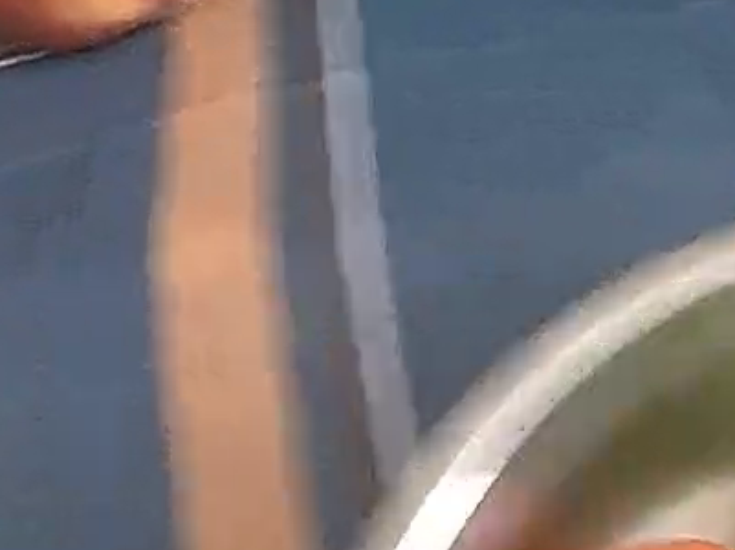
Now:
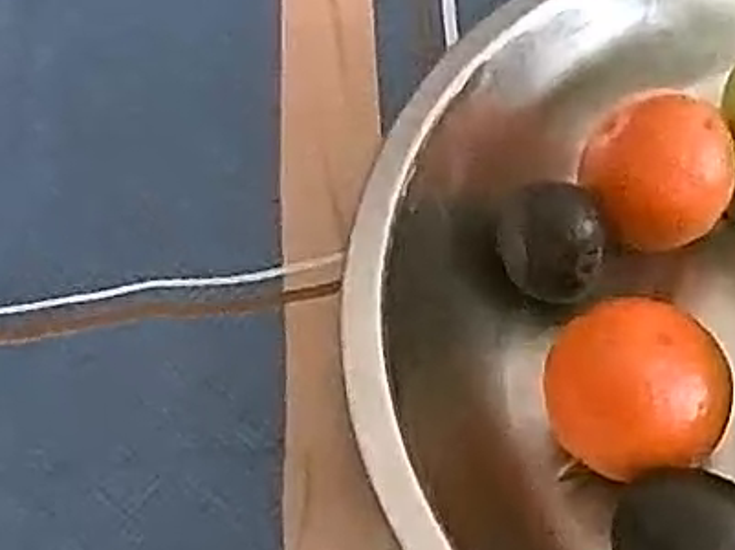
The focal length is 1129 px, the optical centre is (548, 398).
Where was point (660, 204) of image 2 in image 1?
out of view
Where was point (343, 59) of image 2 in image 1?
[259, 479]
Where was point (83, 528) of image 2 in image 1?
out of view
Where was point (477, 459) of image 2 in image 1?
out of view
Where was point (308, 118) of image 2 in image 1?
out of view
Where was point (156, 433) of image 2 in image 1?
out of view
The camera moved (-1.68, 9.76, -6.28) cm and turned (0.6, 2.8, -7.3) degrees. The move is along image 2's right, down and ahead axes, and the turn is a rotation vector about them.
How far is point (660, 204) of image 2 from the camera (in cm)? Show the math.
Same point in image 1: out of view, so can't triangulate
Estimated depth ≈ 23.8 cm
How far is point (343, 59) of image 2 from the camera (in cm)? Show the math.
Same point in image 1: (259, 479)
Lens distortion: too large to triangulate
Estimated depth ≈ 28.2 cm
